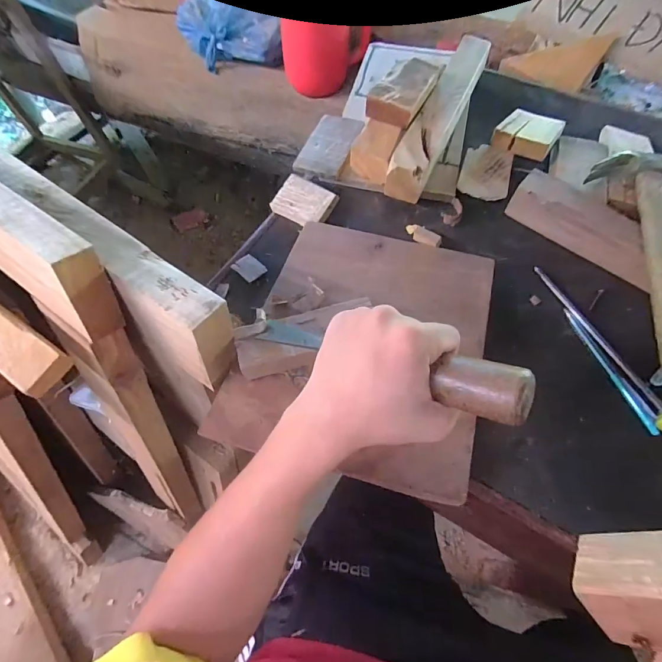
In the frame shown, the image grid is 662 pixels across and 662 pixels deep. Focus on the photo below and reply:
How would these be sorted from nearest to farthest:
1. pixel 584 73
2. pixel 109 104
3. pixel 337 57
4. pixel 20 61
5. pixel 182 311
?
pixel 182 311 < pixel 584 73 < pixel 337 57 < pixel 109 104 < pixel 20 61

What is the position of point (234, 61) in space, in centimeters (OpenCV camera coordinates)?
(-22.5, -62.8, 88.6)

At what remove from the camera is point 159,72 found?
41.37 inches

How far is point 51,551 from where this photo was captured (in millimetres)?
914

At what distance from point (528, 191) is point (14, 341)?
54.4 cm

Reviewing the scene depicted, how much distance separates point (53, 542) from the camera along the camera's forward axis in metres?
0.925

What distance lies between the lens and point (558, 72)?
609 millimetres

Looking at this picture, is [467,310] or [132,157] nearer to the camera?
[467,310]

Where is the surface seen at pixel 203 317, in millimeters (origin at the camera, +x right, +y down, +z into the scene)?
(-99, -11, 294)

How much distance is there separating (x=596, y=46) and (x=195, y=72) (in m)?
0.939

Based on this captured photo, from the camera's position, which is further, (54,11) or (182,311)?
(54,11)

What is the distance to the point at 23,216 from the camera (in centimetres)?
30.9

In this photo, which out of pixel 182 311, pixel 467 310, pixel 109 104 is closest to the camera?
pixel 182 311

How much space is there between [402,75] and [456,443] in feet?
1.456

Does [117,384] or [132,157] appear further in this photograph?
[132,157]

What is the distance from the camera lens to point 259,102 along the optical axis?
91.0 cm

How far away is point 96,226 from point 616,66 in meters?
0.784

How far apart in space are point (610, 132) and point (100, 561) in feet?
4.222

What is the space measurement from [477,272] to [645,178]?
0.215m

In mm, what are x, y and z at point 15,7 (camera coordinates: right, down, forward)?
(-891, -911, 1074)

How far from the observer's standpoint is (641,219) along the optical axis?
0.399 metres

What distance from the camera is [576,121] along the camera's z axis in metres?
0.556

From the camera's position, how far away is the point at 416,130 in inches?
18.08
